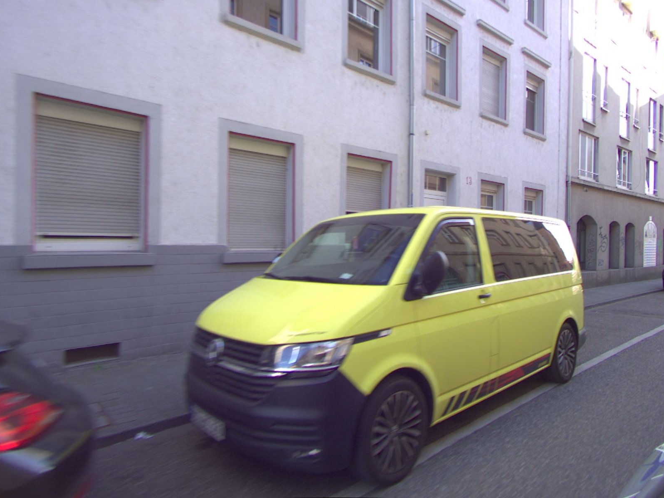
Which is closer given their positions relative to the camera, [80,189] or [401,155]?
[80,189]

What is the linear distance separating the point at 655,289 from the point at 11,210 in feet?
57.0

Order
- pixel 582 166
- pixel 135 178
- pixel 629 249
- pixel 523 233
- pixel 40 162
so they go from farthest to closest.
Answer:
pixel 629 249 > pixel 582 166 > pixel 135 178 > pixel 40 162 > pixel 523 233

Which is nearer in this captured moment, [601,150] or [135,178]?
[135,178]

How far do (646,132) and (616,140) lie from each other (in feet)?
11.6

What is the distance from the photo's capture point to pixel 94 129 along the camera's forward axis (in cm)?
484

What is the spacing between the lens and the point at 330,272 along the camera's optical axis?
3.17m

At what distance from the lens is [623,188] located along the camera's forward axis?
1545 centimetres

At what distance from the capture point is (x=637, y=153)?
54.5ft

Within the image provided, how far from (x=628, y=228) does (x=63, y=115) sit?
18790mm

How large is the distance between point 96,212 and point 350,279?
11.6 ft

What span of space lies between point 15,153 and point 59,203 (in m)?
0.63

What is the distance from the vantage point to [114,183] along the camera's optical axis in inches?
195

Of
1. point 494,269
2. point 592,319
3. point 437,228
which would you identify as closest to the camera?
point 437,228

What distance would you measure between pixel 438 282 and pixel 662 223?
2072 cm

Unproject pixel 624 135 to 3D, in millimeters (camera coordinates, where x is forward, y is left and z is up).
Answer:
(15801, -11390, 4220)

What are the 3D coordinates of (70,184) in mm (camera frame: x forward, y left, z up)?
(4690, 2953, 708)

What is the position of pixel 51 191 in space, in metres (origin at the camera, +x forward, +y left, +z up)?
(4.58, 3.09, 0.61)

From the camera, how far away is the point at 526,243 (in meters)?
4.28

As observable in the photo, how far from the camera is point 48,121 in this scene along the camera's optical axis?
15.0ft

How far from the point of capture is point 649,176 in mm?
17952

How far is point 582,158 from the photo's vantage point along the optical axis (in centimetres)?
1376

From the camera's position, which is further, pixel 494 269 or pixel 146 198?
pixel 146 198
